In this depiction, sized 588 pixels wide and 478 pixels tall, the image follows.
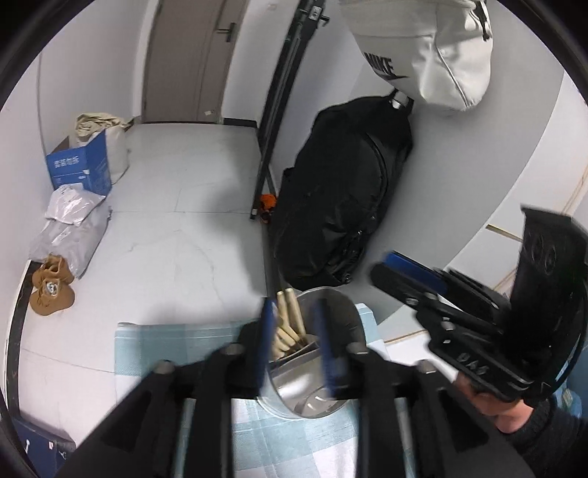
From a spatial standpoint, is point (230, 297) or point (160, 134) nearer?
point (230, 297)

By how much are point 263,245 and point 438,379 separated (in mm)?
1001

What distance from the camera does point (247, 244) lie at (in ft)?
3.325

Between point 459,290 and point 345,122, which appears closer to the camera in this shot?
point 459,290

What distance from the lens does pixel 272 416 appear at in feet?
0.827

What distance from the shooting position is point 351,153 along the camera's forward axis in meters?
0.338

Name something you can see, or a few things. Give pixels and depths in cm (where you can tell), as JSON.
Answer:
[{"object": "steel utensil cup", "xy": [323, 386]}, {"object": "hanging white bag", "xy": [433, 48]}, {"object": "blue box", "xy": [79, 171]}, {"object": "blue-checked cloth", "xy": [154, 342], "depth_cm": 26.8}, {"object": "black backpack", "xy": [341, 206], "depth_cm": 37.4}]

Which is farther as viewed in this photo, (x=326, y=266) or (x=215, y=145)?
(x=215, y=145)

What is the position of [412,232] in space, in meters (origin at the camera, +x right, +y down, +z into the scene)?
(0.220, -0.035, 0.379)

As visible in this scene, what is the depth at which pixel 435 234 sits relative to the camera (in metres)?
0.328

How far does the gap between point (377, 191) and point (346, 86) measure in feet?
1.591

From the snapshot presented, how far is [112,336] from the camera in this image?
0.553 meters

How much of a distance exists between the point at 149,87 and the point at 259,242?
1.985m

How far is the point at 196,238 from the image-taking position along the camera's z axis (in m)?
0.951

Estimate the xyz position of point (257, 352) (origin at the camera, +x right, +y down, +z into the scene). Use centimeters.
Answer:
(-1.3, 3.7, 7.7)

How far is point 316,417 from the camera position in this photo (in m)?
0.180

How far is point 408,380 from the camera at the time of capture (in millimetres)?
62

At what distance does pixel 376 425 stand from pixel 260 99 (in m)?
2.406
